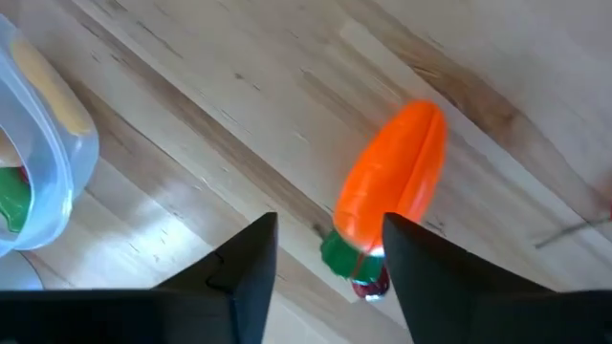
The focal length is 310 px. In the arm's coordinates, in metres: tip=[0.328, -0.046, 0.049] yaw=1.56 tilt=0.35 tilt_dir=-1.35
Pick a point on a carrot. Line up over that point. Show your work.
Carrot: pixel (393, 186)
Where the gripper would land: (353, 195)
Offset right in the picture ≈ 0.016 m
Offset up in the picture ≈ 0.006 m
Picture right, in the arm's axes = (cos(yaw), sin(yaw)) = (cos(1.56), sin(1.56)) = (0.011, 1.000)
Picture up, in the arm's axes = (-sin(yaw), cos(yaw)) = (-1.000, 0.011)
Move = offset right × picture right + offset up × picture up = 0.016 × (0.011, 1.000) + 0.006 × (-1.000, 0.011) = (-0.006, 0.016) m
New position = tip + move = (0.328, -0.046) + (-0.006, 0.016) = (0.322, -0.030) m
Distance to move = √((-0.006)² + 0.016²) = 0.017 m
Lined up to begin with (within 0.02 m)? 0.017 < 0.02, so yes
